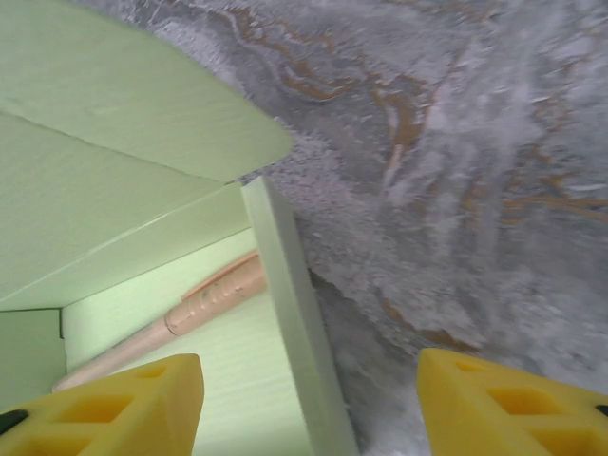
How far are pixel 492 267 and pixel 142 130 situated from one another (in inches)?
4.55

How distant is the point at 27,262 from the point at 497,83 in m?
0.180

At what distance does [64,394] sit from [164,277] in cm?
11.2

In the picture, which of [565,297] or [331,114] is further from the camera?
[331,114]

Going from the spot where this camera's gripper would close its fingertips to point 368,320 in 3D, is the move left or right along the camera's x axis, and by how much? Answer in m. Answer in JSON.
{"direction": "right", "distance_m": 0.023}

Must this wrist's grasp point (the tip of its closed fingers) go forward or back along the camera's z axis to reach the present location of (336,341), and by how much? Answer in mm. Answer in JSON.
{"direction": "forward", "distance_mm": 51}

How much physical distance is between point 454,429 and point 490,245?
7.4 cm

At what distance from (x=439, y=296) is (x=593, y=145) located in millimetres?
71

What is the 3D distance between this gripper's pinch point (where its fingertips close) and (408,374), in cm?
5.6

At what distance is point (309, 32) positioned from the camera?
171mm

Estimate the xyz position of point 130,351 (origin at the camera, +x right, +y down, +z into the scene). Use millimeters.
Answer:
(-78, 55, 165)

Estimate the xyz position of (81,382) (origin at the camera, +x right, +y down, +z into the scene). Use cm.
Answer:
(-11.2, 7.7, 18.3)

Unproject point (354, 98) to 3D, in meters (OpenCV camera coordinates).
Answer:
(0.021, -0.055, 0.157)

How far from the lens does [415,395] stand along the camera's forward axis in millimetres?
130

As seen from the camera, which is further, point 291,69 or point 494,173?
point 291,69

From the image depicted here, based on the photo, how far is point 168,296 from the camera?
0.581 feet

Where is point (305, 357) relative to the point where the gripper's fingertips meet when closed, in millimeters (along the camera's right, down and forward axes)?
(-1, 1, 12)

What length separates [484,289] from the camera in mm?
127

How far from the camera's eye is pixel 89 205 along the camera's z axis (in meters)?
0.101

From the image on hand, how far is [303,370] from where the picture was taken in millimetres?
104

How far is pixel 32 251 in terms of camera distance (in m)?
0.119

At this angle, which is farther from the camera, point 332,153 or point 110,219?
point 332,153

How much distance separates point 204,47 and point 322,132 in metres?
0.088

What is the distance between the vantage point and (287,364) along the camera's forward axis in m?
0.150

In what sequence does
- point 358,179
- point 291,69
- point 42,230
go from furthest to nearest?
point 291,69 → point 358,179 → point 42,230

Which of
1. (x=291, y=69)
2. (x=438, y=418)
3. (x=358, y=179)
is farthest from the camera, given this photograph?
(x=291, y=69)

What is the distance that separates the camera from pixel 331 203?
0.154 metres
